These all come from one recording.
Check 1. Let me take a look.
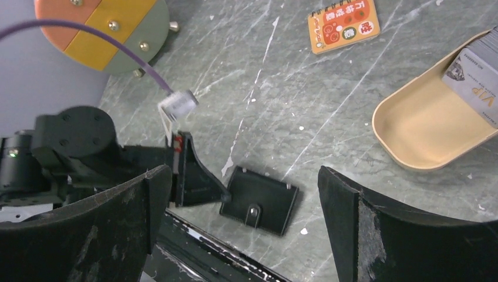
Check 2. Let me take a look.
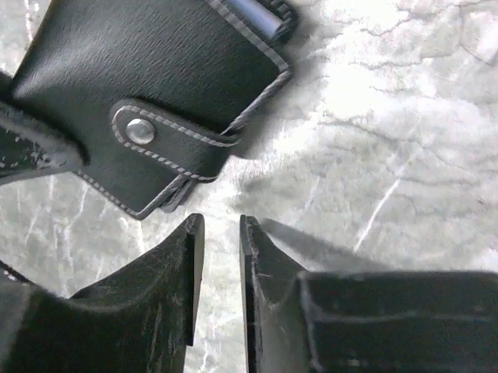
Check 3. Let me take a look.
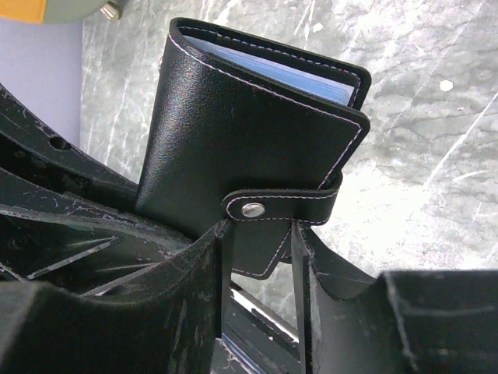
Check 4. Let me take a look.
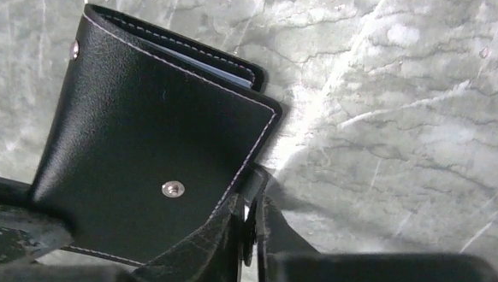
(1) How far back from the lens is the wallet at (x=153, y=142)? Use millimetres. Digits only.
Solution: 147
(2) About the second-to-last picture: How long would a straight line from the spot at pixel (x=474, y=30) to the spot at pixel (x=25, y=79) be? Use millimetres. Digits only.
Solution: 660
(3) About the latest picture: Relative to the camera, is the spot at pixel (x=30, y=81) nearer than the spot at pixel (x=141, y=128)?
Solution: no
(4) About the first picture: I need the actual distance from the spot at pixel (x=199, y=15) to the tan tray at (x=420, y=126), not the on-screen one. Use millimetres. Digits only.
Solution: 532
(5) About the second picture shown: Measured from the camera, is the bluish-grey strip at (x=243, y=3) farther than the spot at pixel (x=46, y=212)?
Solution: no
